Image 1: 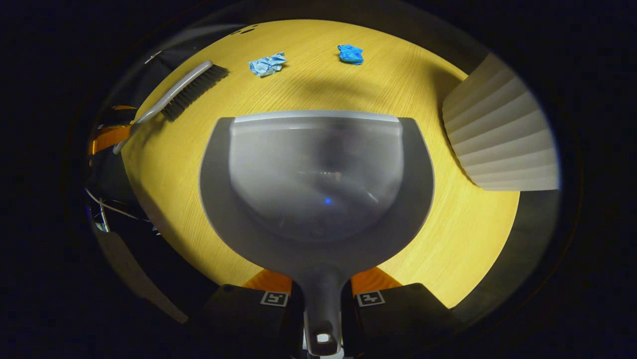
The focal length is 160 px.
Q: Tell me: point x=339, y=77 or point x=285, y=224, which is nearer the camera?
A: Closer: point x=285, y=224
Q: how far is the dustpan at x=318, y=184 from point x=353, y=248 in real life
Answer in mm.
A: It's about 76 mm.
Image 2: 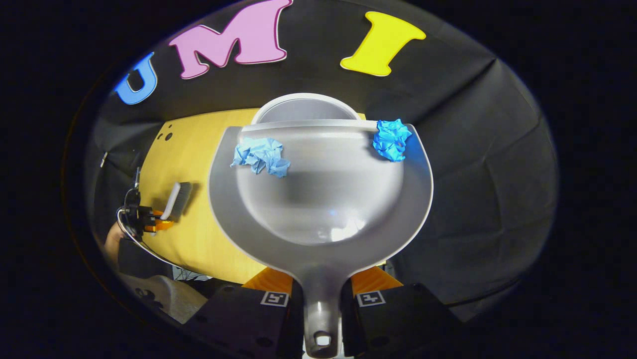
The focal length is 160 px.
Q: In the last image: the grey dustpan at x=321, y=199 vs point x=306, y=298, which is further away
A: The grey dustpan at x=321, y=199, I'd say.
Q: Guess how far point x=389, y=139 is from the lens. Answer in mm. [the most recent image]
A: That's 150 mm.
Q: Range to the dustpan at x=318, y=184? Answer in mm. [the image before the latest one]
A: 156 mm or so.
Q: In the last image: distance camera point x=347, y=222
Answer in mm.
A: It's roughly 149 mm from the lens.
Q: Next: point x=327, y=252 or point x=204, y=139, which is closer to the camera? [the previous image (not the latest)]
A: Should be point x=327, y=252.
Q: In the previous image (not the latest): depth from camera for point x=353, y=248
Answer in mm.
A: It's about 127 mm away.
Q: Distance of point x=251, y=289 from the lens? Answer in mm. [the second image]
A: 66 mm from the camera.
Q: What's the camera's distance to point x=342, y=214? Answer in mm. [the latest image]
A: Estimated at 152 mm.
